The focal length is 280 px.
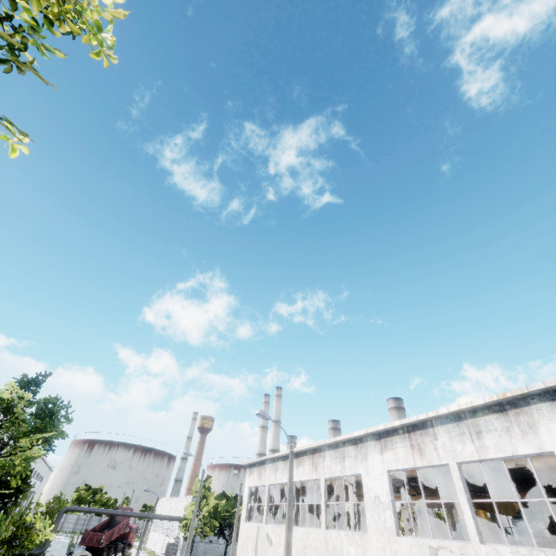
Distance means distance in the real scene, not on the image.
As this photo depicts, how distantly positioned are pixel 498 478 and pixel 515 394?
2125 cm

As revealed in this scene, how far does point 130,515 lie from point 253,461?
2417 centimetres

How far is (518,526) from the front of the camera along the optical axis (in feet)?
51.7

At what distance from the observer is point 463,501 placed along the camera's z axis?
11531 millimetres

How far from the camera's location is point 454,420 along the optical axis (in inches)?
512

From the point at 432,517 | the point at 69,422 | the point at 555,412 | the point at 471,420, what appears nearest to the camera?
the point at 555,412

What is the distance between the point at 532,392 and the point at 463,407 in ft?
8.84

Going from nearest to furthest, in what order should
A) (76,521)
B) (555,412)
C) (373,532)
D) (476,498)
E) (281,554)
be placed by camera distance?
1. (555,412)
2. (373,532)
3. (476,498)
4. (281,554)
5. (76,521)

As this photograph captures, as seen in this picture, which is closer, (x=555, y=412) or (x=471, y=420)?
(x=555, y=412)

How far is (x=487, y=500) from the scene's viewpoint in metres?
11.0

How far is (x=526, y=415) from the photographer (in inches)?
426

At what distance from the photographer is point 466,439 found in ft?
40.4

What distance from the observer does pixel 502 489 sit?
2461 cm

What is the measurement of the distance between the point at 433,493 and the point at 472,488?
4.33 meters

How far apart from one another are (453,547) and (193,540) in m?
38.4

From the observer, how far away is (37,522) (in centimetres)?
935

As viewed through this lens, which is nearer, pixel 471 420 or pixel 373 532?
pixel 471 420

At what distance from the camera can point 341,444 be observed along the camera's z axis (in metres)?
18.6

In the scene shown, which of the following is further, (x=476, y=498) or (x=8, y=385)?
(x=476, y=498)

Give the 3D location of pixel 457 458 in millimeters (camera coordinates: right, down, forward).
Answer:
(7955, 7994, 12328)

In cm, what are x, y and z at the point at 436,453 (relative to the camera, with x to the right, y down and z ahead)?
(752, 830, 1318)

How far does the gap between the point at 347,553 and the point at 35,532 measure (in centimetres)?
1494

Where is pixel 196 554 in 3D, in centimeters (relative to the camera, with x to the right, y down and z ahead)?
(-1165, 3969, 3988)
